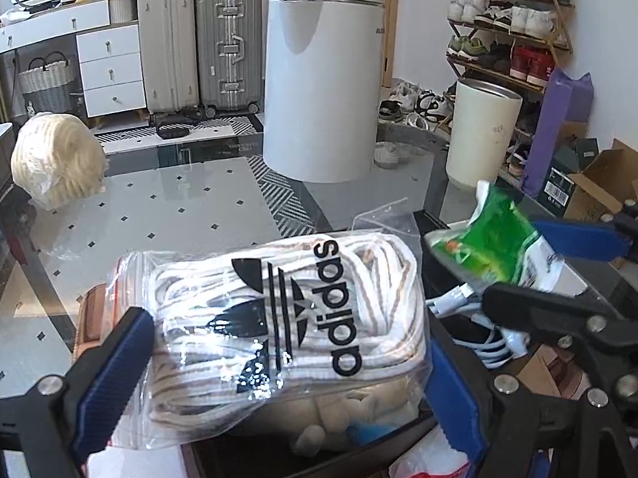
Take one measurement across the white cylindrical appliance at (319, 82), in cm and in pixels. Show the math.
Physical size ~ 13.1 cm
Endpoints: (265, 81), (380, 85)
Size in the image = sqrt((380 - 265)**2 + (85 - 81)**2) = 115 px
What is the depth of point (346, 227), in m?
0.341
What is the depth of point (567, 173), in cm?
105.8
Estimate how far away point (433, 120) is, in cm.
188.9
